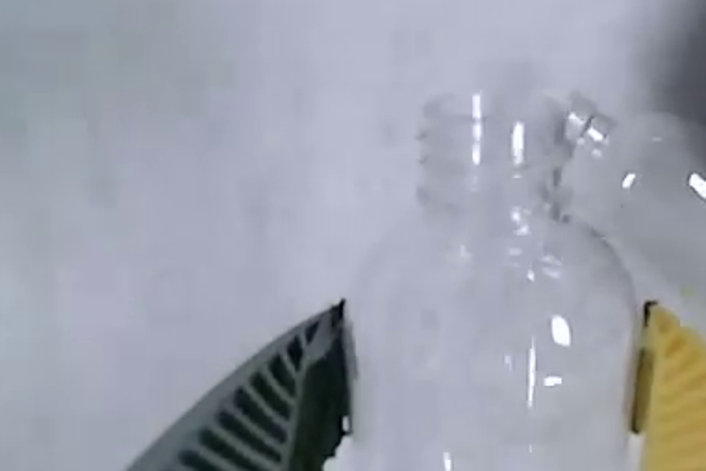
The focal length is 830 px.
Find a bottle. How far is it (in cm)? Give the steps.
Pixel: (493, 308)
Edges: (356, 372), (632, 372)
Apparent size = 632 − 356 = 276 px
Physical size ≈ 3.9 cm
Depth = focal length × physical size / apparent size = 830 × 3.9 / 276 = 11.7 cm
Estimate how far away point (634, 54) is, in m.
0.23
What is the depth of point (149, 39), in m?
0.22
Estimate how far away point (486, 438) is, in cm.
11.2
